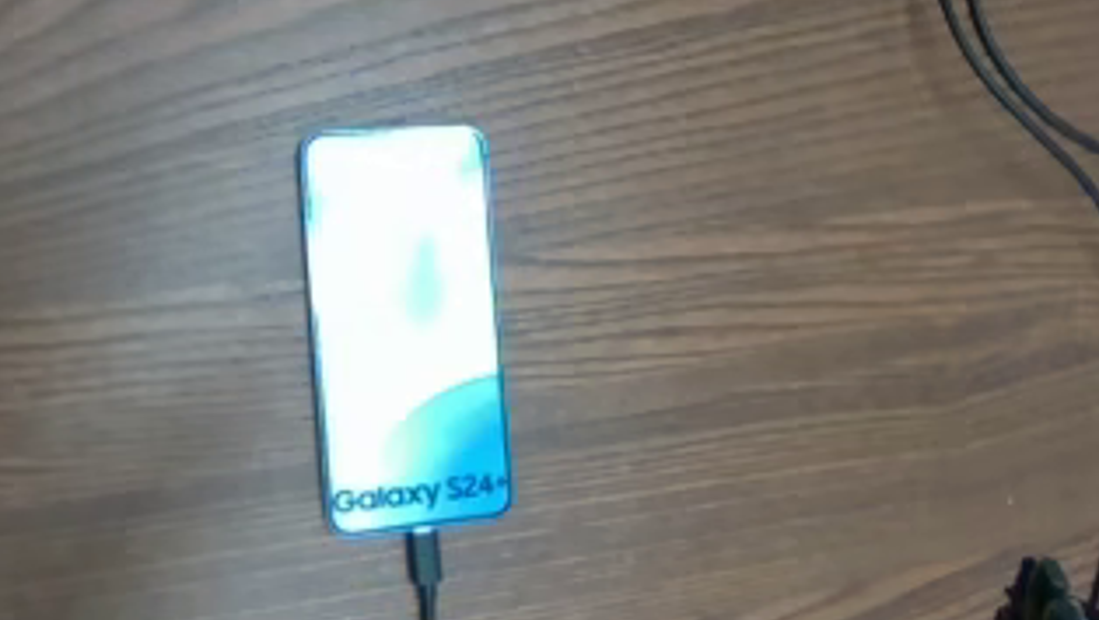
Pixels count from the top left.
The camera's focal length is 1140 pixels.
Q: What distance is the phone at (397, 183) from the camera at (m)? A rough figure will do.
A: 0.46
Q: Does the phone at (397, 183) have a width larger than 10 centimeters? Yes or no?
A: no
